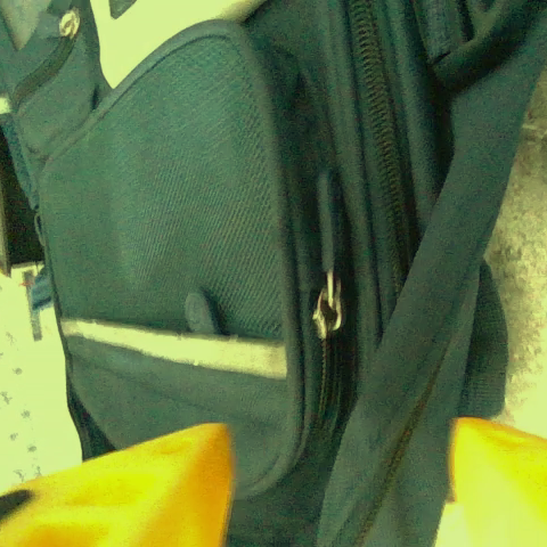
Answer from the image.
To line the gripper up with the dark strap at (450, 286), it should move 26mm right and 24mm up.
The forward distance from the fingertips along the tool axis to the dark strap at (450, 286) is 25mm.
